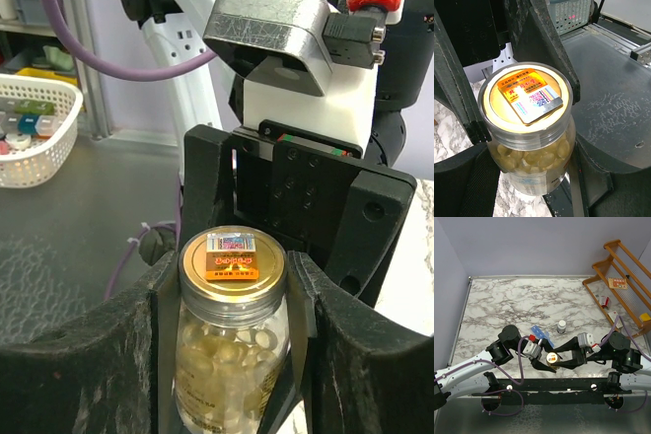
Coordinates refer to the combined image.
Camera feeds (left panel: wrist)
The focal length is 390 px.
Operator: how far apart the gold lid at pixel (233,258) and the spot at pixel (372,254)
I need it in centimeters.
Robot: approx 5.4 centimeters
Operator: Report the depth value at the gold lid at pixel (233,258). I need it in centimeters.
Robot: The camera is 14.0 centimeters from the gold lid at pixel (233,258).
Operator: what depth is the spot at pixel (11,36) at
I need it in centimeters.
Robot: Close to 232.2 centimeters.
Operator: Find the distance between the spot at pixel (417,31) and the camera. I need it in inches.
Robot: 7.1 inches or so.
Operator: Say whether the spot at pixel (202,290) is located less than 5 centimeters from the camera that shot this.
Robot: No
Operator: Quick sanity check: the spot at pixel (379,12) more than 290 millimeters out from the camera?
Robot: No
